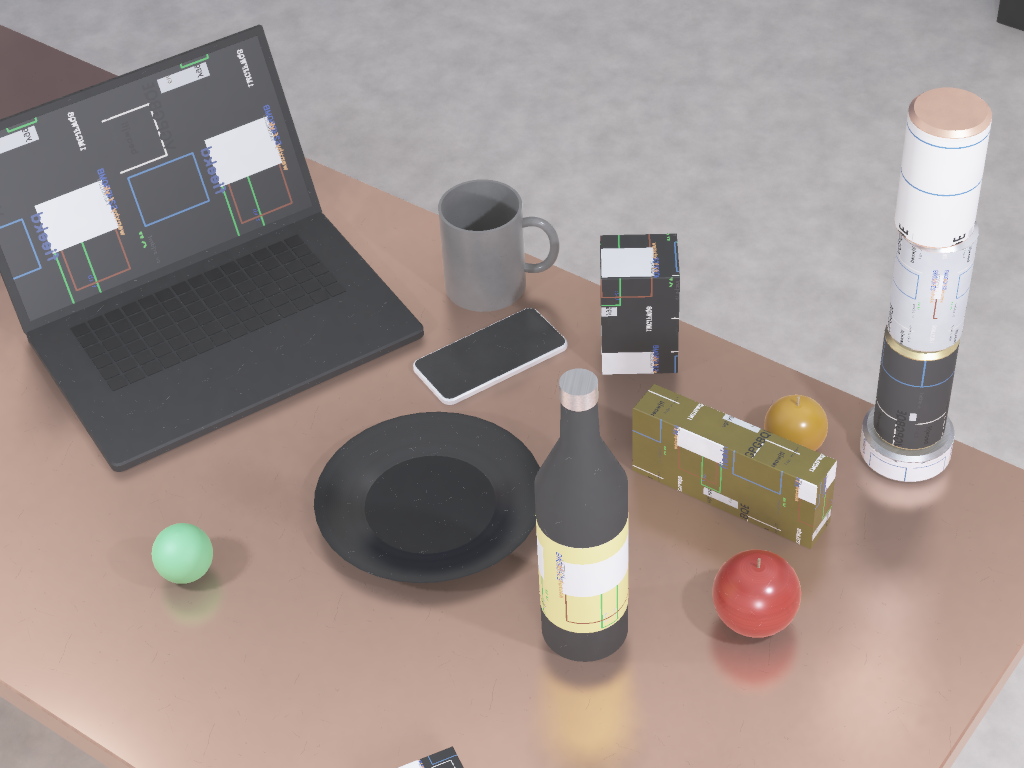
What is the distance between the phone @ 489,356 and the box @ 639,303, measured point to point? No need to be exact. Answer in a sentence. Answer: The distance separating the phone @ 489,356 and the box @ 639,303 is roughly 17 centimeters.
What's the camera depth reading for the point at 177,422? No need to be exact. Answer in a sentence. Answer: The point at 177,422 is at a depth of 186 centimeters.
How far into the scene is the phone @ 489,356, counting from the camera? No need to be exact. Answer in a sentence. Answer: The range from the camera to the phone @ 489,356 is 192 centimeters.
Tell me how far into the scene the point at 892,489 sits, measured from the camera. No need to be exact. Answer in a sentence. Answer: The estimated depth of the point at 892,489 from the camera is 178 centimeters.
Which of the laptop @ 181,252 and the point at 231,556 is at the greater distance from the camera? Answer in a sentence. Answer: Ranking the laptop @ 181,252 and the point at 231,556 by depth, the farther comes out as the laptop @ 181,252.
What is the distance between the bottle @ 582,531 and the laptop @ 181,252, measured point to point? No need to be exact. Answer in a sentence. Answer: Between the bottle @ 582,531 and the laptop @ 181,252, the distance is 69 centimeters.
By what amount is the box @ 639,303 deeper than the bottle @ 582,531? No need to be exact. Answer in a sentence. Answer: The depth of the box @ 639,303 minus the depth of the bottle @ 582,531 comes out to 30 centimeters.
